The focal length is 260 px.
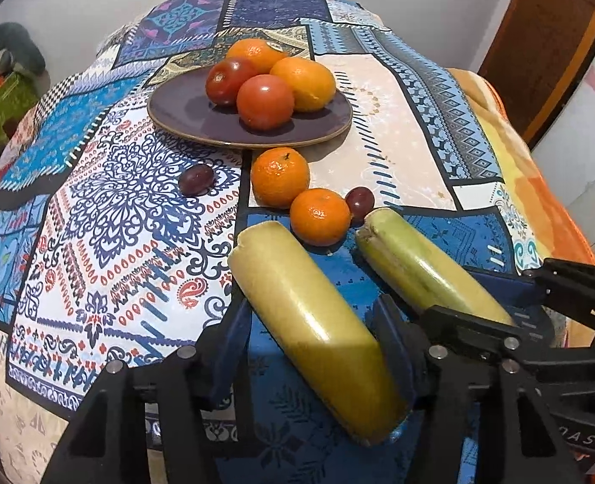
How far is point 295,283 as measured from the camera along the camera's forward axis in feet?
0.336

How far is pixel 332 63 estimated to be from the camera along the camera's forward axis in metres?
0.295

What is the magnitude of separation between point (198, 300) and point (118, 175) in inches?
4.95

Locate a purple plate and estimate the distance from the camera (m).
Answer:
(184, 113), 0.193 m

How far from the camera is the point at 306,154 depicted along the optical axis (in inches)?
7.69

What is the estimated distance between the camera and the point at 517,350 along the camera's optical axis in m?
0.066

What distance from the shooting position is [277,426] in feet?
0.286

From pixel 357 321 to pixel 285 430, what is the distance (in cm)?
5.6

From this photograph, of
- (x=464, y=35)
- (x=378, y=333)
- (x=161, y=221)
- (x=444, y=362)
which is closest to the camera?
(x=444, y=362)

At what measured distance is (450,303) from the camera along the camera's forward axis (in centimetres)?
10.7

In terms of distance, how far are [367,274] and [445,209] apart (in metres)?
0.095

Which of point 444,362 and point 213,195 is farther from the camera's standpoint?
point 213,195

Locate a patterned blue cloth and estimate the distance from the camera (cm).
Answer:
(99, 216), 13.4 cm

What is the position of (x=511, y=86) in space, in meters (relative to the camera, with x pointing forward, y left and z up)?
(1.148, -1.531, 1.123)

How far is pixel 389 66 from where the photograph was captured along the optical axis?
10.67 inches

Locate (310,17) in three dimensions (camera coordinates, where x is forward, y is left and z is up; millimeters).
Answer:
(357, -17, 420)

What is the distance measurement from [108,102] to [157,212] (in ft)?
0.871

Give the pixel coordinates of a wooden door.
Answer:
(544, 45)

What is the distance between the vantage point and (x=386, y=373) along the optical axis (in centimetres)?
8.7

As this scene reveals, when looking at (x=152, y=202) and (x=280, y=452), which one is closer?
(x=280, y=452)
